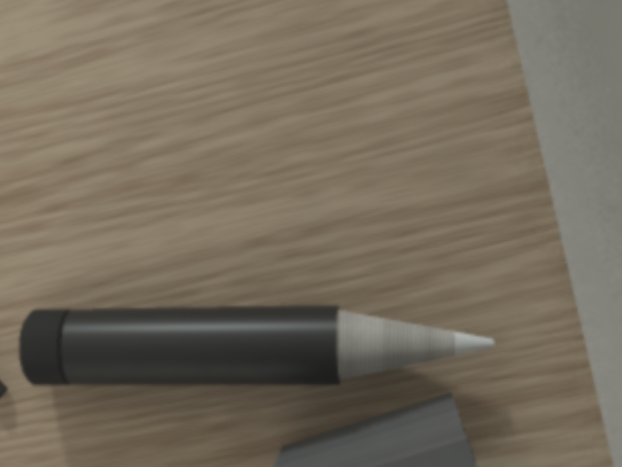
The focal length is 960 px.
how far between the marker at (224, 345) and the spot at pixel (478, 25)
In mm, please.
About 76 mm, straight-line.
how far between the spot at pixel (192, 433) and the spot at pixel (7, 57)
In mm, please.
About 85 mm, straight-line.
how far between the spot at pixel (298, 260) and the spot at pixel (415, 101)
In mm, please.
About 37 mm, straight-line.
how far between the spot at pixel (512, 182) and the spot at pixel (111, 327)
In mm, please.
About 80 mm, straight-line.
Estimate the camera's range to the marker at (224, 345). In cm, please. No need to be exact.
Estimated at 18 cm.
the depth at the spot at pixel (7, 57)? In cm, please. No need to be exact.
I'd estimate 19 cm.
